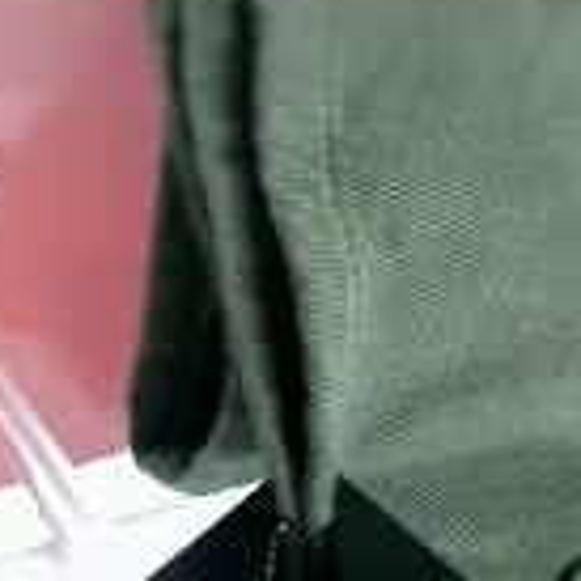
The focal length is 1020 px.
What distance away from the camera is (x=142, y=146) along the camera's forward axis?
0.178 m

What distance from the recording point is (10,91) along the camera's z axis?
6.63 inches

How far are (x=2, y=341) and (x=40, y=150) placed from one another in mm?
35

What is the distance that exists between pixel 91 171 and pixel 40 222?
0.041 feet

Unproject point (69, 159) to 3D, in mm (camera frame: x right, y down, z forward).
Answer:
(-38, -22, 175)

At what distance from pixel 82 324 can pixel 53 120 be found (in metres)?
0.038

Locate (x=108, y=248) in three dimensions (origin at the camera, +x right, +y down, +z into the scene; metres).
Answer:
(-0.033, -0.008, 0.183)

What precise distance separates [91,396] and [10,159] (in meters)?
0.048

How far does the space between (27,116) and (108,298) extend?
0.118 feet

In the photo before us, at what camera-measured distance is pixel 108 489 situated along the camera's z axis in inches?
7.91

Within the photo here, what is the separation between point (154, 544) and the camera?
0.685ft

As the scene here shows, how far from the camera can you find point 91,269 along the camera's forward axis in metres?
0.184

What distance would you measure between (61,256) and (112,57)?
1.41 inches

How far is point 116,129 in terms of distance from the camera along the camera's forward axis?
0.577ft

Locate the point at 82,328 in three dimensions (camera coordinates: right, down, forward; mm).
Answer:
(-38, 7, 187)

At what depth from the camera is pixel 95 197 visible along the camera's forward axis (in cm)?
17.9

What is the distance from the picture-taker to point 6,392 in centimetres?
18.5

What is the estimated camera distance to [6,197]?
174 mm
